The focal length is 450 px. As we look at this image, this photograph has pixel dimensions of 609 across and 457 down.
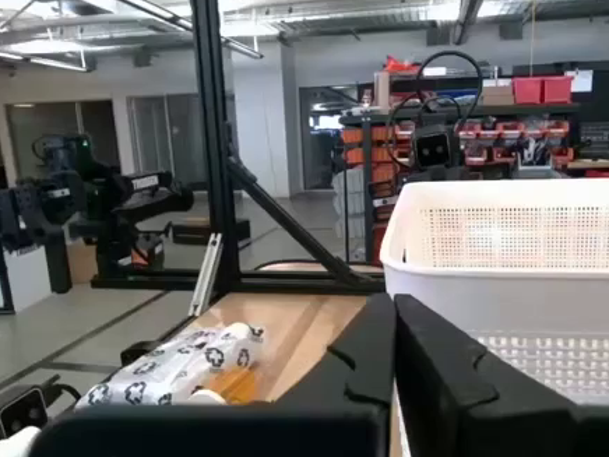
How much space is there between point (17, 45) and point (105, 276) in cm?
481.4

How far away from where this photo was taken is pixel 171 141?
4662 mm

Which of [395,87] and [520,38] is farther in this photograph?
[520,38]

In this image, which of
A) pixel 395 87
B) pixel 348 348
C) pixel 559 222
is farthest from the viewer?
pixel 395 87

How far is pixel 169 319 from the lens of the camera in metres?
0.75

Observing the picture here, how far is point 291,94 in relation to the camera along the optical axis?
4.74 metres

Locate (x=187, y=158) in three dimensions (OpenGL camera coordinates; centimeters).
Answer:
(-116.3, 70.3, -466.9)

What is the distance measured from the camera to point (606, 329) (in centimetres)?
13.5

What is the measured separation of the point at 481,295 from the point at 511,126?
207.4cm

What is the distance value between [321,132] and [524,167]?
2.98 meters

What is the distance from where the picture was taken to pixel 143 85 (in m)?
4.63

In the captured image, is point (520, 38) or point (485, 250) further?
point (520, 38)

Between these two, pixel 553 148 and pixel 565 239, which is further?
pixel 553 148

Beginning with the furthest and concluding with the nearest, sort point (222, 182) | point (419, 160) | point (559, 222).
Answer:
point (222, 182), point (419, 160), point (559, 222)

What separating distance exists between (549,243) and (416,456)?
0.37 m

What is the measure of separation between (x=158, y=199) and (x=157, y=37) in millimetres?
4173

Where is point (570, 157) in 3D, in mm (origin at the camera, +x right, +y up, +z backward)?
(1201, 323, -1928)

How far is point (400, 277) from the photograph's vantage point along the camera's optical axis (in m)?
0.15

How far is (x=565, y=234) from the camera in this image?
1.257 ft

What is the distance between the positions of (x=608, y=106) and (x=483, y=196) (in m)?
4.01

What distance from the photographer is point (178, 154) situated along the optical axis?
4689mm

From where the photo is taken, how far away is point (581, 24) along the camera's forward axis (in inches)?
149.02

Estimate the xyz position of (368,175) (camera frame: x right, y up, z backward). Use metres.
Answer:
(0.347, 0.287, -2.424)
